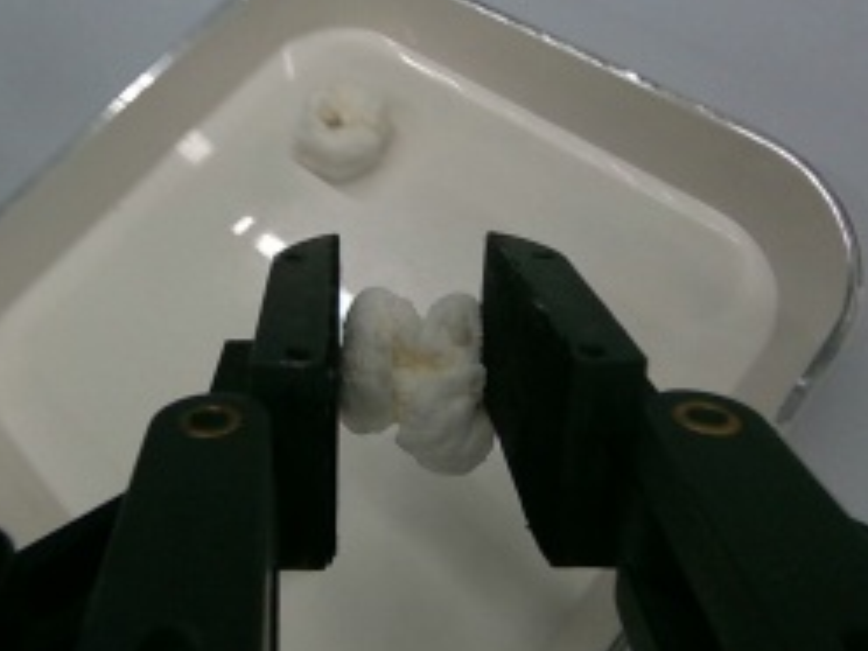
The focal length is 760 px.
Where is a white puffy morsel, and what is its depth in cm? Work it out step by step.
Pixel: (341, 134)
Edge pixels: (295, 133), (390, 133)
Size in the image = 390 - 295 = 95 px
True size ≈ 2.1 cm
Distance = focal length * true size / size in the image = 760 * 2.1 / 95 = 16.8 cm
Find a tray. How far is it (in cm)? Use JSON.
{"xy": [64, 327], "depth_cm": 17.4}
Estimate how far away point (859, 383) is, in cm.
13.2
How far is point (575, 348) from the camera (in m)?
0.072
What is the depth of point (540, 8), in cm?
18.9
